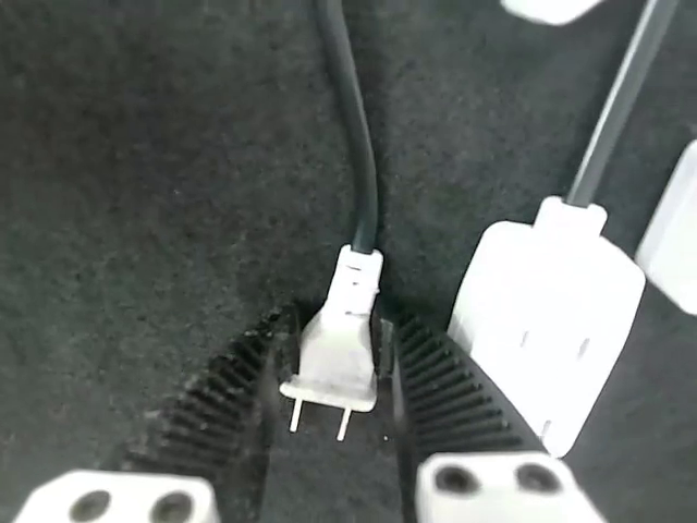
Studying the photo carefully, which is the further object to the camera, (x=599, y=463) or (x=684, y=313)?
(x=599, y=463)

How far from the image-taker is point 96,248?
11.1 centimetres

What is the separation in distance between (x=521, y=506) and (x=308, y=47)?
8.0cm

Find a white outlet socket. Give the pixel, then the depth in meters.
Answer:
[545,323], 0.092 meters

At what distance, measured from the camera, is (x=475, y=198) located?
0.326ft

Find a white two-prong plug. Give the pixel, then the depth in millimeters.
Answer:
[330, 371], 116 millimeters

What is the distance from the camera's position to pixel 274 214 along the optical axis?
0.340ft

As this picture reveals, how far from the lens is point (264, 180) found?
0.328 feet

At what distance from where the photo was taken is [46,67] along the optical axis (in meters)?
0.09

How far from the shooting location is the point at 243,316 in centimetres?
11.8

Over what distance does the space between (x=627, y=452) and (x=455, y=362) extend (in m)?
0.07

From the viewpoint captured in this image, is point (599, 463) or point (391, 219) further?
point (599, 463)

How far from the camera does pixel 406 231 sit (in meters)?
0.10

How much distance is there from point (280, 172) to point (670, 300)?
0.09 metres

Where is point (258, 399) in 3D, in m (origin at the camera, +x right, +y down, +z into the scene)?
(-0.016, 0.028, 0.094)

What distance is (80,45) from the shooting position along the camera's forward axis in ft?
0.29

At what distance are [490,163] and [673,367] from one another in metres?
0.07

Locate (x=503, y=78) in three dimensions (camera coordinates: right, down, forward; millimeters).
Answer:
(28, -31, 87)
